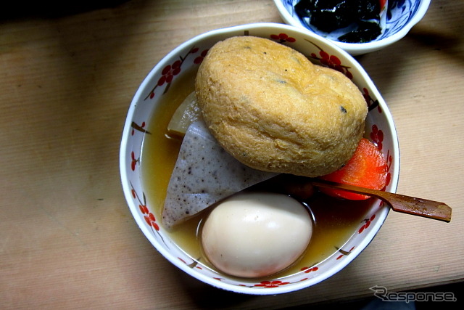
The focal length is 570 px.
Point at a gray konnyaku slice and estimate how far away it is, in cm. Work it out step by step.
Position in the image: (204, 176)
Endpoints: (162, 213), (229, 155)
Size in pixels = √((229 − 162)² + (213 − 155)²) = 89 px
Physical size ≈ 4.7 cm
Distance = focal length × physical size / size in pixels = 570 × 4.7 / 89 = 30.1 cm
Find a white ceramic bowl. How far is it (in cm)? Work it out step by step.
Position in the image: (152, 106)
Endpoints: (122, 145), (398, 162)
Size in pixels = √((398 − 122)² + (162 − 145)²) = 277 px
Physical size ≈ 14.4 cm
Distance = focal length × physical size / size in pixels = 570 × 14.4 / 277 = 29.6 cm
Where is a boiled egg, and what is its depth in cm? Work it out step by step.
Position in the image: (256, 233)
Endpoints: (202, 245), (311, 223)
Size in pixels = √((311 − 202)² + (245 − 223)²) = 111 px
Physical size ≈ 5.8 cm
Distance = focal length × physical size / size in pixels = 570 × 5.8 / 111 = 29.8 cm
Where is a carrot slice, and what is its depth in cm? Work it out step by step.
Position in the image: (359, 171)
Endpoints: (330, 195), (381, 154)
Size in pixels = √((381 − 330)² + (195 − 154)²) = 65 px
Physical size ≈ 3.5 cm
Distance = focal length × physical size / size in pixels = 570 × 3.5 / 65 = 30.7 cm
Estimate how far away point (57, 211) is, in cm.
33.5
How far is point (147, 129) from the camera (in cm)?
31.8
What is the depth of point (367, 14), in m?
0.327
